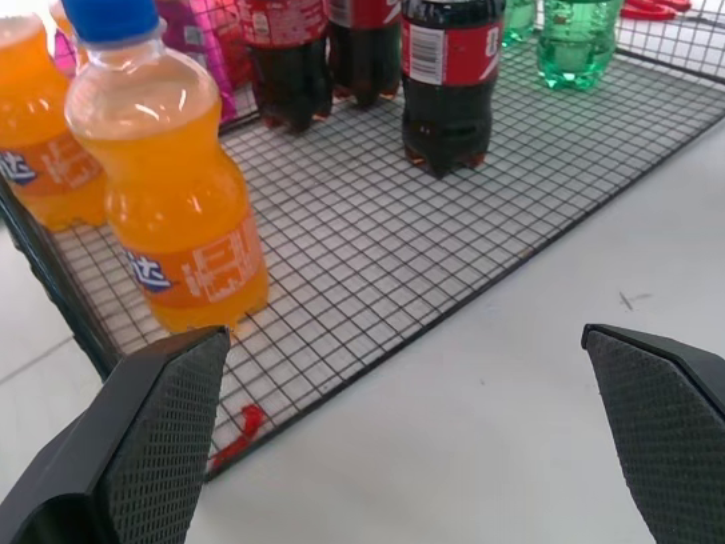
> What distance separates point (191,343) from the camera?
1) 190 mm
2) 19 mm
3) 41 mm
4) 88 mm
4
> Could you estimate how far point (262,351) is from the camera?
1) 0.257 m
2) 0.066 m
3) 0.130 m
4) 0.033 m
1
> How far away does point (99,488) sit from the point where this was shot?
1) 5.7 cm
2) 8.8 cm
1
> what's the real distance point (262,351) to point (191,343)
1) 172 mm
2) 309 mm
1
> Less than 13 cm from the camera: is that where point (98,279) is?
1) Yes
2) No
2
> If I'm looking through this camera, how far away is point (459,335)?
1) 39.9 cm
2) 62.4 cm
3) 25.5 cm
3
